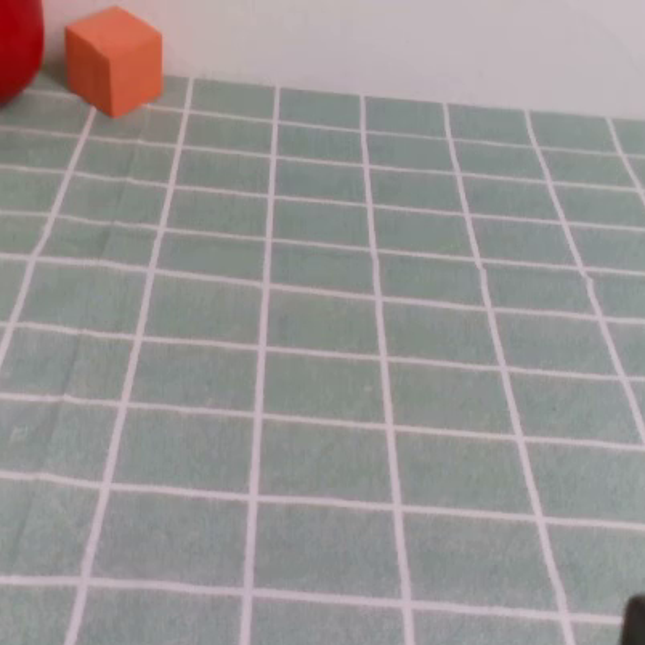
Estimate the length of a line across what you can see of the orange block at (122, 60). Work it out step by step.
True span ≈ 4.9 cm
Opposite edges: (66, 63), (161, 59)
Apparent span = √((161 - 66)² + (63 - 59)²) = 95 px
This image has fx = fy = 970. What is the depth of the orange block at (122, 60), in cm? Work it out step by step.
Depth = focal length · true span / apparent span = 970 · 4.9 / 95 = 50.0 cm
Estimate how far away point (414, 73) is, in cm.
56.4
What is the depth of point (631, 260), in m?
0.471
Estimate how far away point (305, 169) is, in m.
0.499
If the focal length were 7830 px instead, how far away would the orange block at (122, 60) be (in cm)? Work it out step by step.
Depth = focal length · true span / apparent span = 7830 · 4.9 / 95 = 403.9 cm
